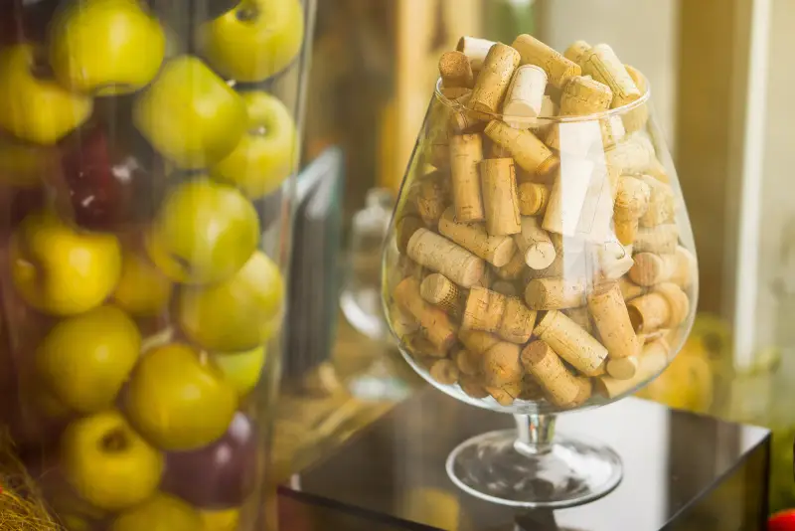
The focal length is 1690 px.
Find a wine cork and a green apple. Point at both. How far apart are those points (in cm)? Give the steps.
Wine cork: pixel (466, 176), depth ≈ 91.3 cm
Green apple: pixel (191, 114), depth ≈ 90.8 cm
Offset across the image ≈ 15.1 cm
Depth offset = 91.3 − 90.8 = 0.5 cm
Straight-line distance = √(offset across the image² + depth offset²) = √(15.1² + 0.5²) = 15.1 cm
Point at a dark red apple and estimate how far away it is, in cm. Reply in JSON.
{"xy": [109, 178], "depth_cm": 90.3}
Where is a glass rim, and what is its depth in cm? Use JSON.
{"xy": [551, 118], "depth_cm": 89.9}
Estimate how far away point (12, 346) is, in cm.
94.9
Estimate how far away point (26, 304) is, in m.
0.933
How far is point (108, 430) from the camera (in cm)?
94.9
